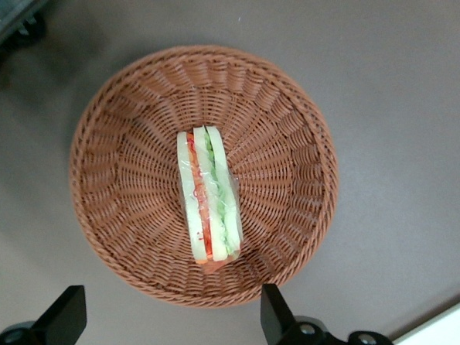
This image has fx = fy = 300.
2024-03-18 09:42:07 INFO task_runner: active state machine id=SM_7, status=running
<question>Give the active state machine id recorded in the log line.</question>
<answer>SM_7</answer>
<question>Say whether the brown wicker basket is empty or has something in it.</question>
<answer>has something in it</answer>
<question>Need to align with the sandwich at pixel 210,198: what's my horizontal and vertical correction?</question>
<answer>Right 9 mm / up 23 mm.</answer>
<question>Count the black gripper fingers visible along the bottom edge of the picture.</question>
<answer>There are two black gripper fingers.</answer>
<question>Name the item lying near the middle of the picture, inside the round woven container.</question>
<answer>a sandwich</answer>
